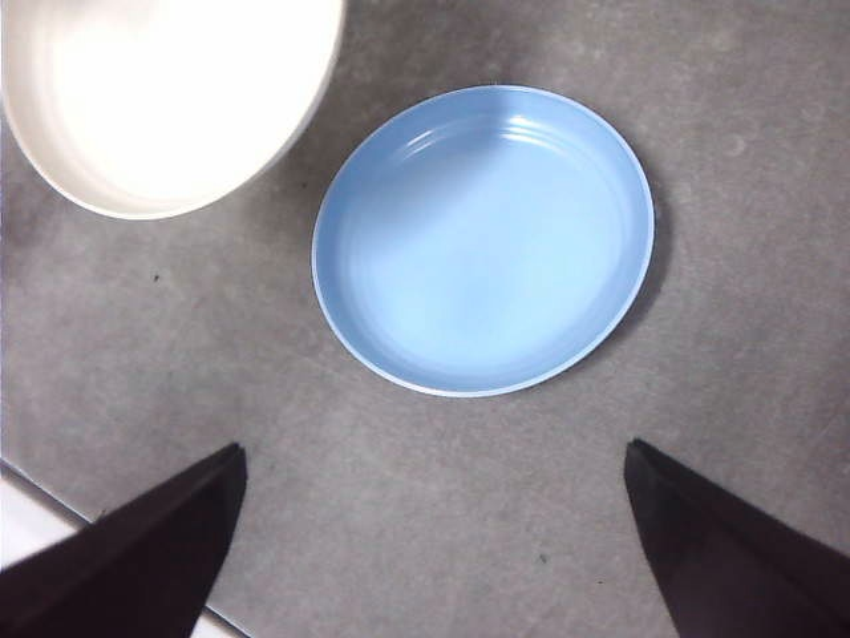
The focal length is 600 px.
Input: How wide is the blue plate near (482, 238) from the gripper's point of view (cm)?
Output: 19.6 centimeters.
Input: depth from camera for the blue plate near (482, 238)
(Unit: cm)
Output: 36.5 centimeters.
